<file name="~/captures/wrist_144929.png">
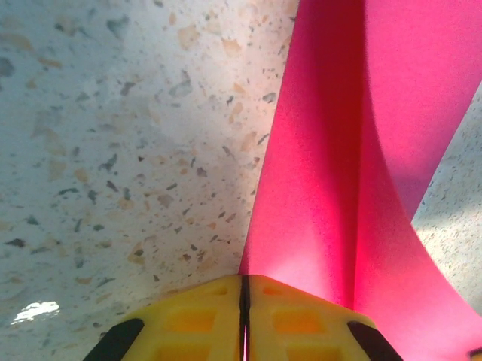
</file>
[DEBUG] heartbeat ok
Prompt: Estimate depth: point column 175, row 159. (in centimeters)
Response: It's about 6.2 centimeters away.

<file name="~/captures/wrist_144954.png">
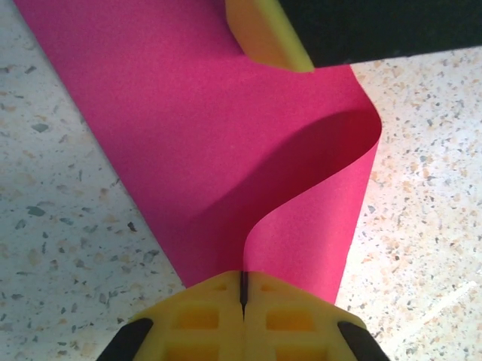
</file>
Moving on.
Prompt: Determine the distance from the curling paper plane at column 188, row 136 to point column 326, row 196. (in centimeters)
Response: It comes to 5.7 centimeters.

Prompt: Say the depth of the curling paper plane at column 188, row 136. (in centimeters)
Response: The curling paper plane at column 188, row 136 sits about 10.1 centimeters away.

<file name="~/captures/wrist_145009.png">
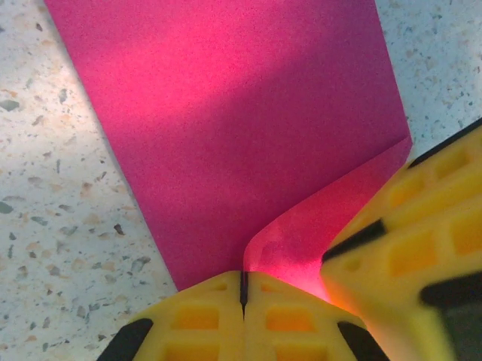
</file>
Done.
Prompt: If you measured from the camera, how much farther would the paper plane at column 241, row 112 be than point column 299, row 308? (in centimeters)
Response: 2.1 centimeters more distance.

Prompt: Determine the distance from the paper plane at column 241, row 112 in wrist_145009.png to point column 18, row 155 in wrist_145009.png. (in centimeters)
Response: I get 6.1 centimeters.

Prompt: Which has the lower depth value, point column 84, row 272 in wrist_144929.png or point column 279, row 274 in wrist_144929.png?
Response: I'd say point column 84, row 272 in wrist_144929.png.

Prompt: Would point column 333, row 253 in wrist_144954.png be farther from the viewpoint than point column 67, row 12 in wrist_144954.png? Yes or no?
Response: Yes.

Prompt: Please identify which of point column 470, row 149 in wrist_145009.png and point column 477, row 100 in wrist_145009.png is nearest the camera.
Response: Point column 470, row 149 in wrist_145009.png is closer.

